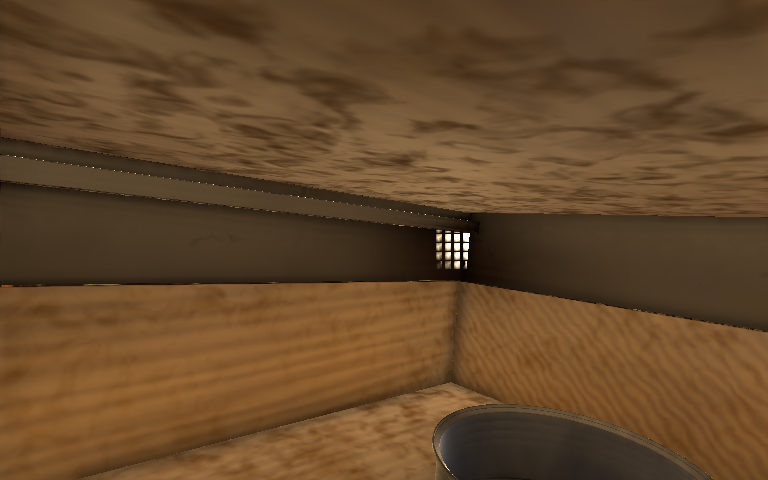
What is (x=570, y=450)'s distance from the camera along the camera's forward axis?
1.405 feet

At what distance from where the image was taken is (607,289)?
582 mm

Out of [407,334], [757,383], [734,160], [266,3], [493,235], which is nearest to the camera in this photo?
[266,3]

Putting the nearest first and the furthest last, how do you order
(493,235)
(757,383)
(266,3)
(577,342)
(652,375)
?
(266,3), (757,383), (652,375), (577,342), (493,235)

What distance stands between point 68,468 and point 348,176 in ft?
1.161

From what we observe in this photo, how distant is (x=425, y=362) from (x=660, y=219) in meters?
0.383

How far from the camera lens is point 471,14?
0.322ft

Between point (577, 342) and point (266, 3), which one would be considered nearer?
point (266, 3)

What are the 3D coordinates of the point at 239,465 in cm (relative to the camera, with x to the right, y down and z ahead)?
(-14.2, 22.1, 42.4)

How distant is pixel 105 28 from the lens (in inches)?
4.79

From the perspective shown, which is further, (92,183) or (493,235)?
(493,235)

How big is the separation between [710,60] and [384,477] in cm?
42.8

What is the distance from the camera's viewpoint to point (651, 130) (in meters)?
0.176

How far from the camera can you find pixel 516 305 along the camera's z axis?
2.125 ft

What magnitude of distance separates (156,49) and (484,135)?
13.9 cm

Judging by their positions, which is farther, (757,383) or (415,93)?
(757,383)

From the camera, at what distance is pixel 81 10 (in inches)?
4.41

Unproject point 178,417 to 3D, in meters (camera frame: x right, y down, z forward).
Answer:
(-0.207, 0.179, 0.436)

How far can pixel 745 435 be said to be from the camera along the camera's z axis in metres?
0.446

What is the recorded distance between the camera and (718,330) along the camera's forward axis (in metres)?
0.468

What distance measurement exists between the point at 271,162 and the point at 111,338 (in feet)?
0.730

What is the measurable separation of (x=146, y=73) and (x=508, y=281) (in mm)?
621

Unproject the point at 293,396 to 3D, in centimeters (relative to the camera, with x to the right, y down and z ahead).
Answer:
(-11.0, 19.0, 52.5)
